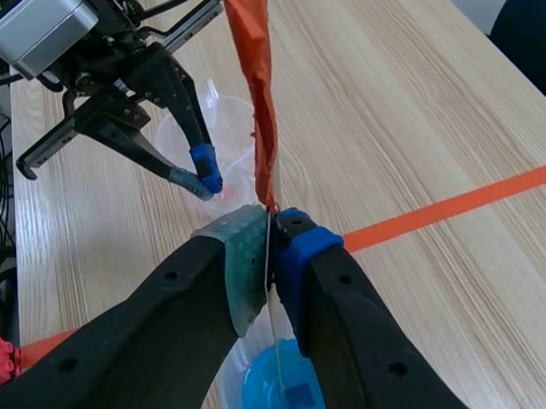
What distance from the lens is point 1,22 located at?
196 millimetres

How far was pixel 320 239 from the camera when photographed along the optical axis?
10.3cm

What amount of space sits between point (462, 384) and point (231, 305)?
310 mm

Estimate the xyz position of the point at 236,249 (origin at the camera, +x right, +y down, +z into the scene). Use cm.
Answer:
(-0.8, 1.0, 10.5)

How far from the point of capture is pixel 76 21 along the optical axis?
20.3cm

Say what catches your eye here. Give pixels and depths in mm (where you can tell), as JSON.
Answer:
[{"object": "small beaker", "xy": [229, 128]}, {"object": "blue solution", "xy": [285, 406], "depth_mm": 333}]

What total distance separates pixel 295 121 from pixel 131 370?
47.2 cm

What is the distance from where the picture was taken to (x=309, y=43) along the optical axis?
602 millimetres

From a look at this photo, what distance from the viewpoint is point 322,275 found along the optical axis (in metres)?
0.090

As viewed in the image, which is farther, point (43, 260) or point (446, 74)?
point (446, 74)

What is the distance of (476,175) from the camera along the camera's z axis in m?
0.453

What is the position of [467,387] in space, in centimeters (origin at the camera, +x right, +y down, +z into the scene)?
(15.4, 14.6, 33.9)

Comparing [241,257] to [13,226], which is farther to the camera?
[13,226]

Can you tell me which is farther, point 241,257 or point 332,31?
point 332,31

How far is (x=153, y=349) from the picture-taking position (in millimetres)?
76

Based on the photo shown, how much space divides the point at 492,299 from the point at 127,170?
0.393 m

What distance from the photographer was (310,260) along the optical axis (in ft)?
0.316

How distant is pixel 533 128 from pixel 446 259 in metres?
0.205
